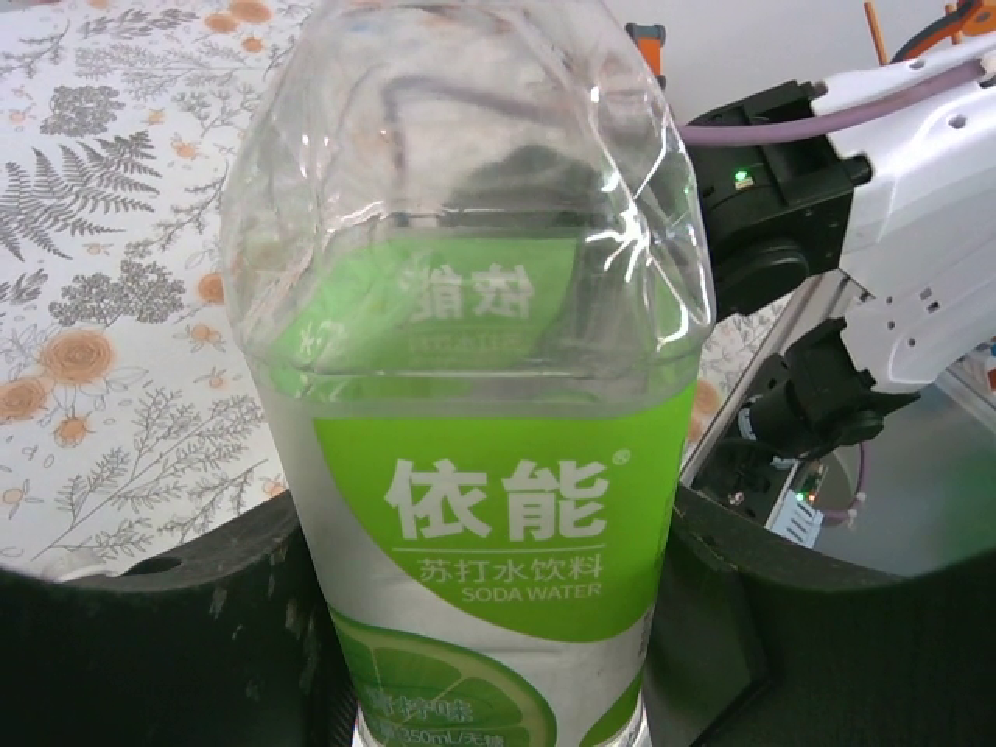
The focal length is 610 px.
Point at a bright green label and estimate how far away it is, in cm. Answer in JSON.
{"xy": [526, 520], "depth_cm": 7.2}
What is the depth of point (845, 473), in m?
0.594
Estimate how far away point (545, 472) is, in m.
0.068
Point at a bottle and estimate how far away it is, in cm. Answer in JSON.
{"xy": [469, 287], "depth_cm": 6.4}
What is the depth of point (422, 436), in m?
0.066
